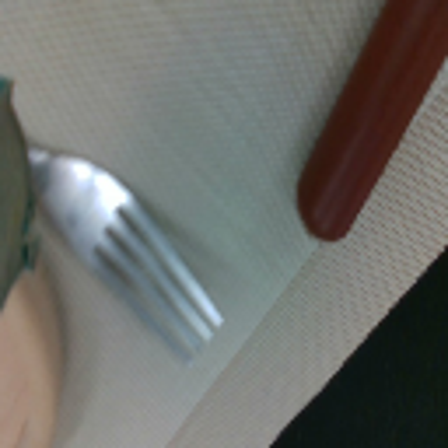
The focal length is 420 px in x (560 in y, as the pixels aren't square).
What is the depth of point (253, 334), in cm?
15.4
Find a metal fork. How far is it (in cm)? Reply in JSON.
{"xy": [106, 225], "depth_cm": 13.4}
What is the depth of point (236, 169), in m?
0.125
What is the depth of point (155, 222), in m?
0.134
